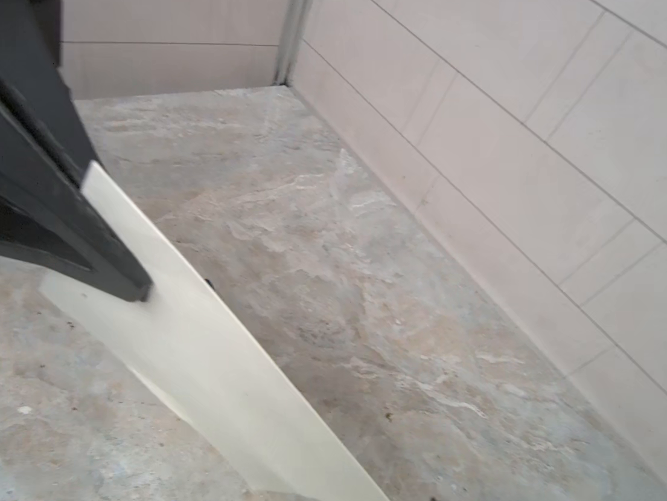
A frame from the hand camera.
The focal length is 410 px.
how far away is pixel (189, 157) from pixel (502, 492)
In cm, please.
57.4
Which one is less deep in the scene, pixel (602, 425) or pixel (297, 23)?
pixel (602, 425)
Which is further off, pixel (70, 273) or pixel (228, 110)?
pixel (228, 110)
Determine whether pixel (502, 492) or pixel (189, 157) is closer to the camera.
pixel (502, 492)
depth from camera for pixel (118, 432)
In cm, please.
33.4
